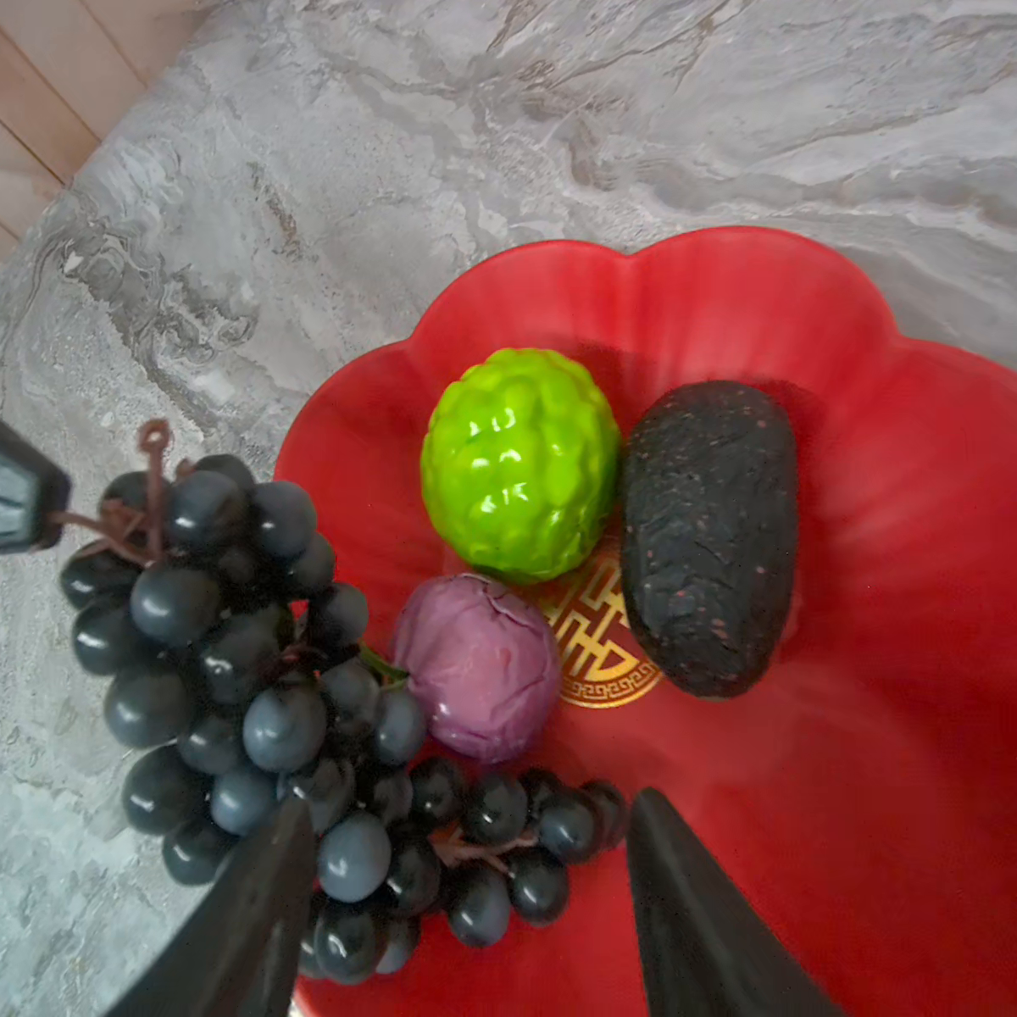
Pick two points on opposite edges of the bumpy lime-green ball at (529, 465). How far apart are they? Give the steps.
Physical size ≈ 6.3 cm
Opposite edges: (422, 455), (615, 474)
Size in the image = √((615 − 422)² + (474 − 455)²) = 194 px
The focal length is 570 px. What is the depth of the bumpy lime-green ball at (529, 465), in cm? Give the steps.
Distance from the camera = focal length × physical size / size in the image = 570 × 6.3 / 194 = 18.5 cm
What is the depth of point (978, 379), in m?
0.151
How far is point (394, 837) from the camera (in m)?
0.153
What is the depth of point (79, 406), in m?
0.370
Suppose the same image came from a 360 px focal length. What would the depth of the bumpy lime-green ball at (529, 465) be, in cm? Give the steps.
Distance from the camera = focal length × physical size / size in the image = 360 × 6.3 / 194 = 11.7 cm
